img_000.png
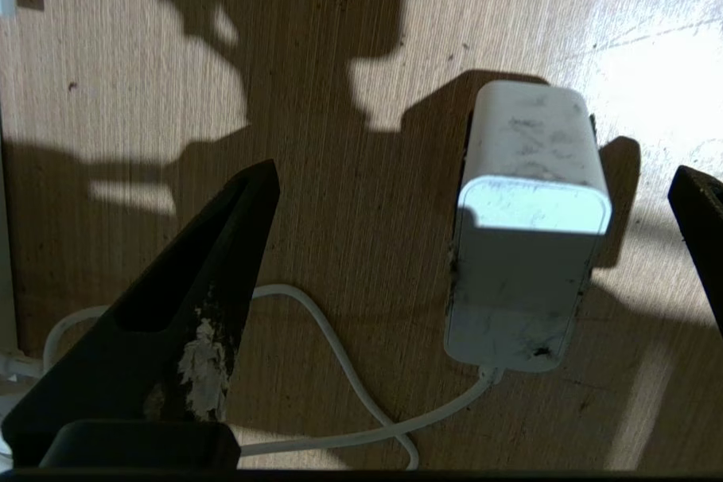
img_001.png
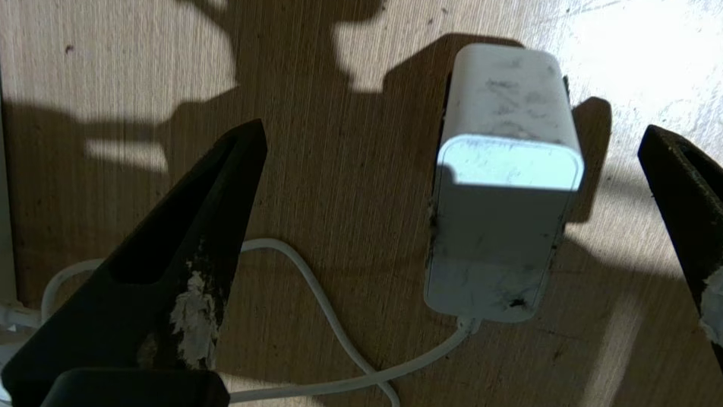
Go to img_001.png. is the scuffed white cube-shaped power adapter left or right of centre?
right
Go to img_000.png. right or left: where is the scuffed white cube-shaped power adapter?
right
